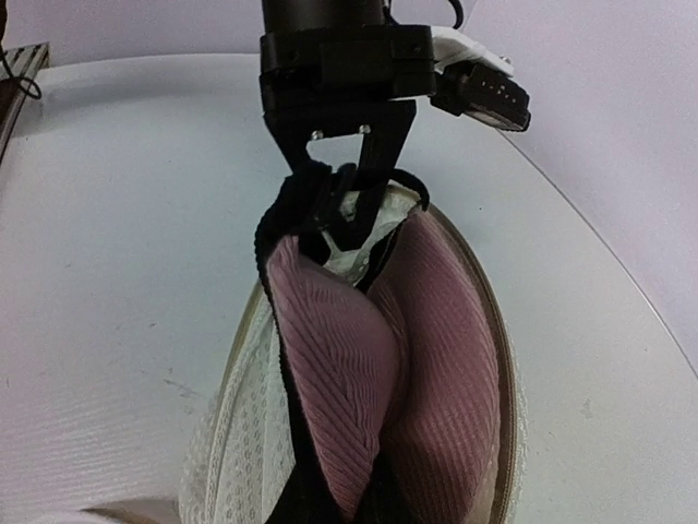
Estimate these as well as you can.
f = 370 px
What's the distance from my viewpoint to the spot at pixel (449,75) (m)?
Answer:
0.167 metres from the camera.
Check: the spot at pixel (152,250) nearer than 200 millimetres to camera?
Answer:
no
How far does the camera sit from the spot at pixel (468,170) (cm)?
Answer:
It's about 45.4 centimetres away.
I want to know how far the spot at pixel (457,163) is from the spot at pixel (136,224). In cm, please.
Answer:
About 37.9 centimetres apart.
